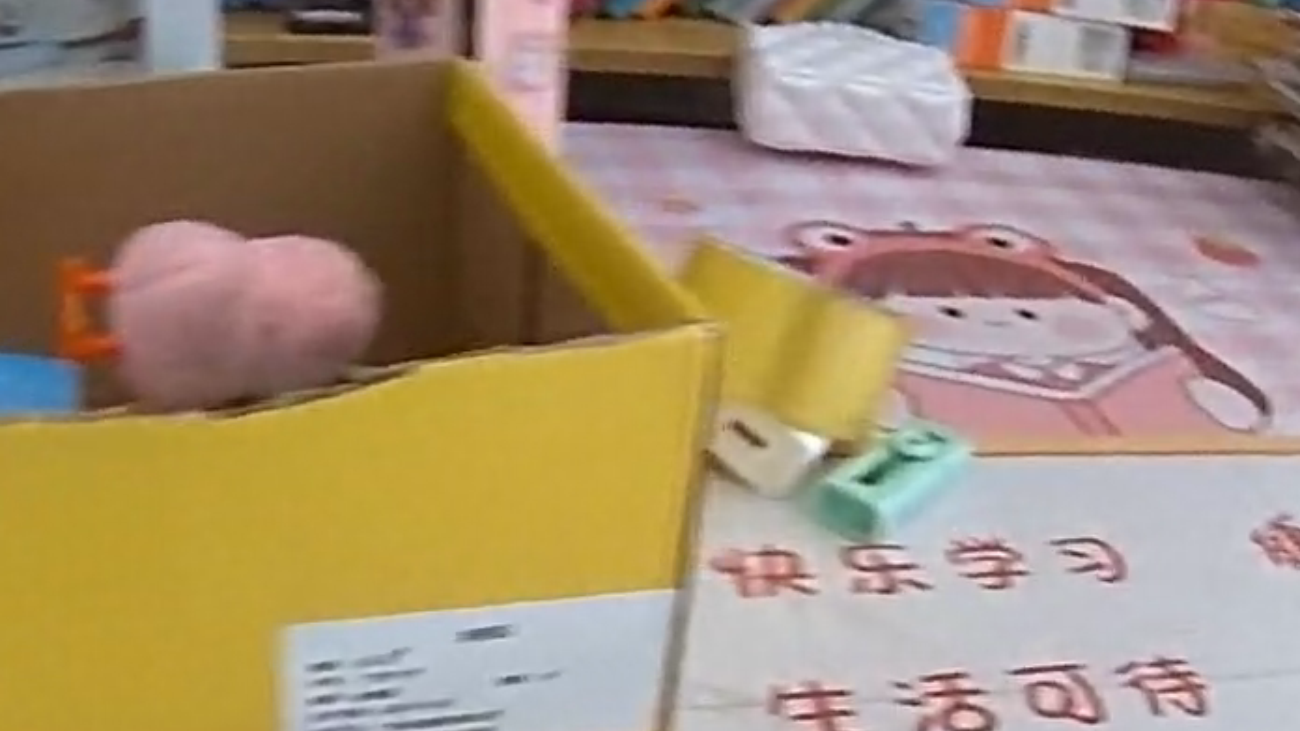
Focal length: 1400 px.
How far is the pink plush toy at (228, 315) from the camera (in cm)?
38.0
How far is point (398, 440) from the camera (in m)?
0.262
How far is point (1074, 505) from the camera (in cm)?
43.4
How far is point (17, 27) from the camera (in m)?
0.874
